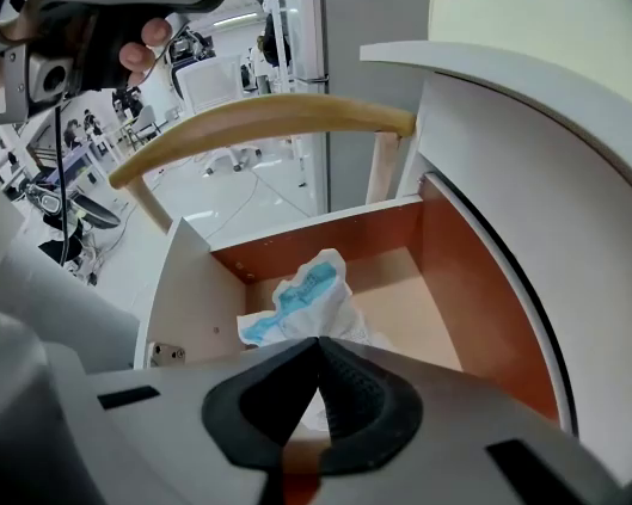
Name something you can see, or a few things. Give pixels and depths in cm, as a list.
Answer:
- drawer (466, 268): 14.9 cm

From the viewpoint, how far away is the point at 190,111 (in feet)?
3.133

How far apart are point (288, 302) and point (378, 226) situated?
0.506ft

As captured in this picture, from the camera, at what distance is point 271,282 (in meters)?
0.281

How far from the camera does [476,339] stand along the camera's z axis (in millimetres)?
142

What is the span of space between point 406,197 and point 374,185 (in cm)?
4.9

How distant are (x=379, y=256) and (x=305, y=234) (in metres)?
0.131

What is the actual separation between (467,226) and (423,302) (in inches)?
5.21

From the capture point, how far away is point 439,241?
18.9 centimetres

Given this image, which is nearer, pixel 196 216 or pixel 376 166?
pixel 376 166

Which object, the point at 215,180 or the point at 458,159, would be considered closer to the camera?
the point at 458,159

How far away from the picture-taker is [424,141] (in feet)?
0.467

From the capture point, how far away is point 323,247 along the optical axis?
0.240 m

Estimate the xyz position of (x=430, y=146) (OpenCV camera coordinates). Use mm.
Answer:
(107, -99, 136)

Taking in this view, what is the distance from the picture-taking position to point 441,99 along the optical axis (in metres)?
0.099

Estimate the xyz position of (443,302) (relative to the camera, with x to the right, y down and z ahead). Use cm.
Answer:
(16.6, 6.6, 20.1)

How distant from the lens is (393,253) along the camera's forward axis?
273 millimetres

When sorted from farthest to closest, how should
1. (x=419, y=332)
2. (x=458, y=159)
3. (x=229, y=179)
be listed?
1. (x=229, y=179)
2. (x=419, y=332)
3. (x=458, y=159)
